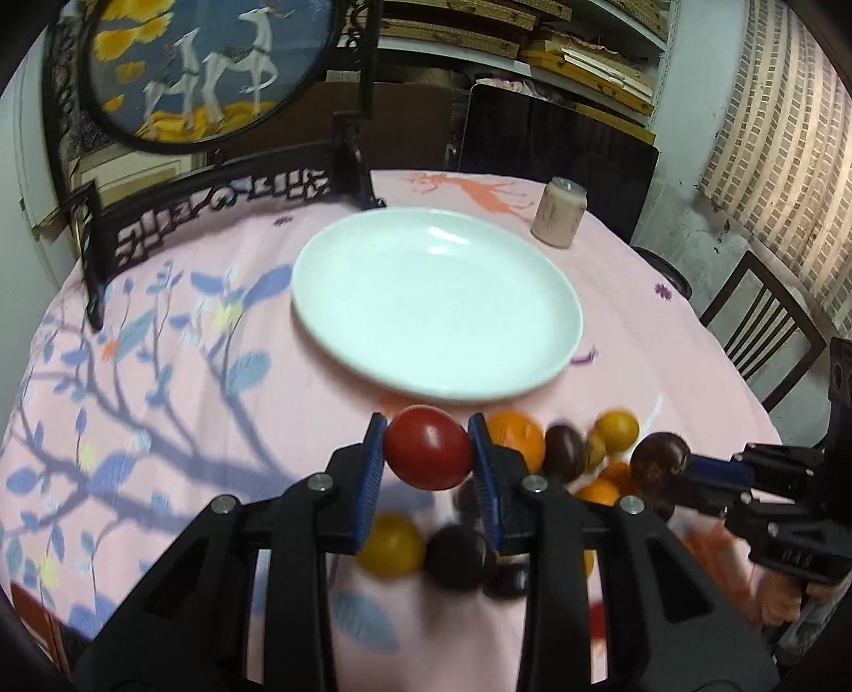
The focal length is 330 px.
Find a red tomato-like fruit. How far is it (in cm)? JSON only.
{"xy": [426, 447], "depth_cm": 9.9}
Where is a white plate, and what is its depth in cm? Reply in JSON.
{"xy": [373, 330], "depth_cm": 25.6}
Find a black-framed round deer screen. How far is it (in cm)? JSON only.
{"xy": [213, 203], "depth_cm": 30.6}
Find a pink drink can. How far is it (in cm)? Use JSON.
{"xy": [556, 213], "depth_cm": 39.7}
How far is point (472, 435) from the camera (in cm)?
11.0
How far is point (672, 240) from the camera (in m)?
1.21
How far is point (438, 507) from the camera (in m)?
0.17
